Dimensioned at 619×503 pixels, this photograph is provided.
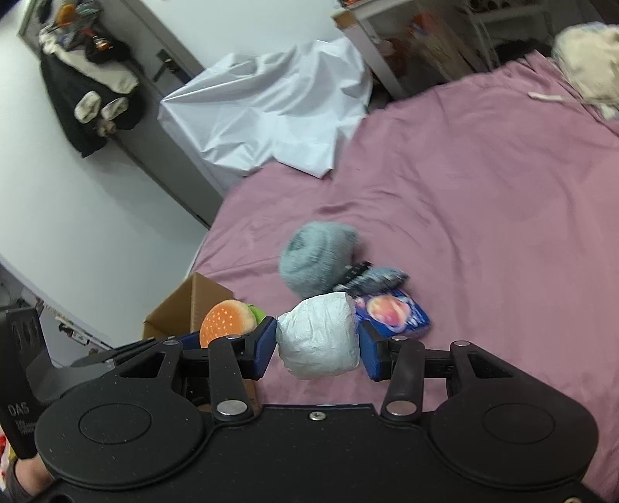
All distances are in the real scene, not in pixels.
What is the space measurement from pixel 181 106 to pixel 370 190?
0.688m

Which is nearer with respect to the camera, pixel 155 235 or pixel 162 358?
pixel 162 358

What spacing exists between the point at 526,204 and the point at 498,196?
0.035 m

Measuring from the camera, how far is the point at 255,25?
2.579 ft

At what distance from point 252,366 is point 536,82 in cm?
56.6

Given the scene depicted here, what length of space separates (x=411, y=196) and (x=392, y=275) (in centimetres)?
13.4

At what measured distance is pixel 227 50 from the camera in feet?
2.884

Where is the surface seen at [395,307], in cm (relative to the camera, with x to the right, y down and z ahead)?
(6.7, 4.4, 24.0)

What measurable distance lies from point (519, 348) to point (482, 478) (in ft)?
0.648

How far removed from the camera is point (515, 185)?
0.264 m

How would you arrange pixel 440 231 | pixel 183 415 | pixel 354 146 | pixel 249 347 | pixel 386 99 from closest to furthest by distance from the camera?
1. pixel 183 415
2. pixel 249 347
3. pixel 440 231
4. pixel 354 146
5. pixel 386 99

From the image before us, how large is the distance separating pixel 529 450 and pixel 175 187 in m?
1.812

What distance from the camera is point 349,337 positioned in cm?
12.6

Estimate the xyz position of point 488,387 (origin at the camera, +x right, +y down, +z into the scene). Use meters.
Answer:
(0.043, 0.033, 0.058)

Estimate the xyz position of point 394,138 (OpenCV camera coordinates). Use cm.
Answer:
(12.6, -19.1, 43.2)

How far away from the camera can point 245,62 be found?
31.97 inches

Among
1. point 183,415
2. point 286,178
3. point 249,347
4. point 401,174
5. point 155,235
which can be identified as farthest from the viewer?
point 155,235

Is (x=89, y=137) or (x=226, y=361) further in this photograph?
(x=89, y=137)

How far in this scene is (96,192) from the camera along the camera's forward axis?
1.171 meters

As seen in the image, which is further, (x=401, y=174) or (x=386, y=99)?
(x=386, y=99)

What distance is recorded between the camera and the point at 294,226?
0.473 metres

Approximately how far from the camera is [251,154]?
2.406 feet

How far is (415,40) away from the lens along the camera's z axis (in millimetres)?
656
